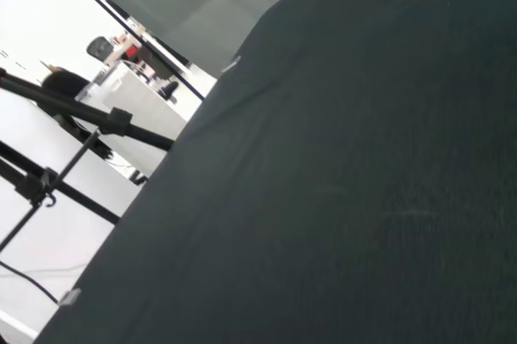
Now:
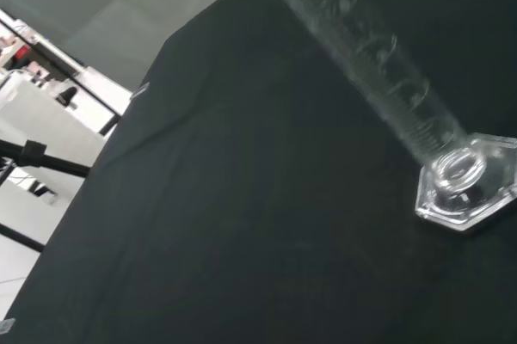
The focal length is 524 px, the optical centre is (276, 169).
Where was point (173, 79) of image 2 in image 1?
[266, 48]
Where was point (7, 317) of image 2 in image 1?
[74, 287]
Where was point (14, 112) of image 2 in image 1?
[117, 101]
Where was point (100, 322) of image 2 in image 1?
[163, 295]
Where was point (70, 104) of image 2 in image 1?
[171, 98]
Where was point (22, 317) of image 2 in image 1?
[90, 286]
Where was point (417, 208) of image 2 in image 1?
out of view
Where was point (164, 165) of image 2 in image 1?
[249, 131]
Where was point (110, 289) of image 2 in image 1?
[178, 260]
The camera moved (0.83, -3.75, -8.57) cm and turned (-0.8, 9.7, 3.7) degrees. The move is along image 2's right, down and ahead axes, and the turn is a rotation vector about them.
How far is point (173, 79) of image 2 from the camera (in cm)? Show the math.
Match in image 1: (266, 48)
Lens distortion: small
Without the rotation = (266, 48) rotated by (0.8, -9.7, -3.7) degrees = (168, 42)
Parallax in y = 42 - 79 = -37 px
Pixels from centre = 42 - 169 = -127 px
Depth = (focal length * move down - pixels from centre * move ahead) / parallax = (524 * (-3.75) - (-127) * (-8.57)) / (-37) = (-1965 - 1088.39) / (-37) = -3053.39 / (-37) = 82.5 cm
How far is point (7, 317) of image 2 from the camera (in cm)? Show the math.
Match in image 1: (74, 287)
Lens distortion: small
Without the rotation = (74, 287) rotated by (0.8, -9.7, -3.7) degrees = (-26, 306)
Parallax in x = -26 - 7 = -33 px
Pixels from centre = -26 - 276 = -302 px
Depth = (focal length * move right - pixels from centre * move ahead) / parallax = (524 * 0.83 - (-302) * (-8.57)) / (-33) = (434.92 - 2588.14) / (-33) = -2153.22 / (-33) = 65.2 cm
